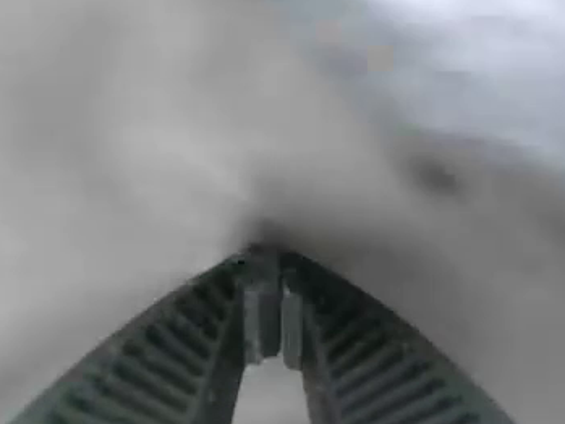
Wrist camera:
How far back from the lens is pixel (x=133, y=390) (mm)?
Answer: 97 mm
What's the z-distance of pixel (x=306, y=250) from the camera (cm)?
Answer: 13.3 cm
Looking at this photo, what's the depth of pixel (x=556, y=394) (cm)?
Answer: 13.9 cm
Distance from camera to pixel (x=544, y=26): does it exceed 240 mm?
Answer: Nope
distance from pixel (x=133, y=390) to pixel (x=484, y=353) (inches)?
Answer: 2.8 in
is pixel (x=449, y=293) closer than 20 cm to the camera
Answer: Yep
